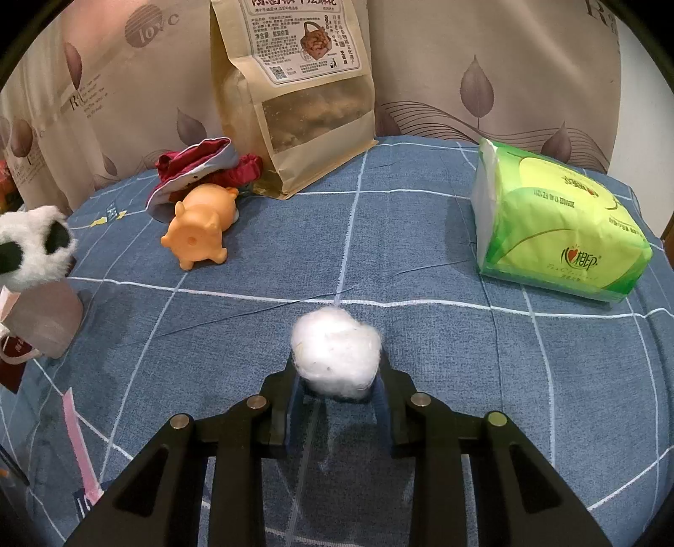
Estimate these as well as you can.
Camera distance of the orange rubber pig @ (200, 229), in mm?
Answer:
160 millimeters.
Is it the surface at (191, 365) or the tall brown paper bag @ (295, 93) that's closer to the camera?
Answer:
The surface at (191, 365).
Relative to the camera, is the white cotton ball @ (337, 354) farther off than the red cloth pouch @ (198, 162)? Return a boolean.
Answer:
False
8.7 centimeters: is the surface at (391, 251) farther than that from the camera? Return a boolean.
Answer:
True
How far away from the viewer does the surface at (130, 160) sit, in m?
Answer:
0.382 meters.
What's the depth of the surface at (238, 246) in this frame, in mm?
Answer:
193 millimeters.
